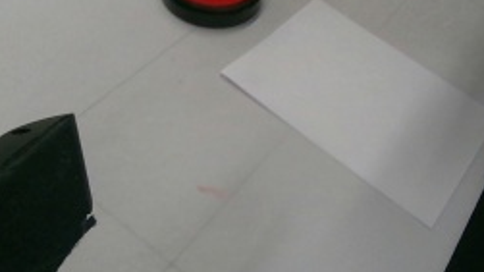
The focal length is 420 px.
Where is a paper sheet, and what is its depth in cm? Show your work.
Pixel: (363, 107)
Opposite edges: (266, 39), (465, 172)
Size in the image = √((465 − 266)² + (172 − 39)²) = 239 px
Physical size ≈ 14.8 cm
Distance from the camera = focal length × physical size / size in the image = 420 × 14.8 / 239 = 26.0 cm
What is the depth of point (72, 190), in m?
0.08
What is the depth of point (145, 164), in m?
0.21
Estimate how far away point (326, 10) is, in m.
0.30
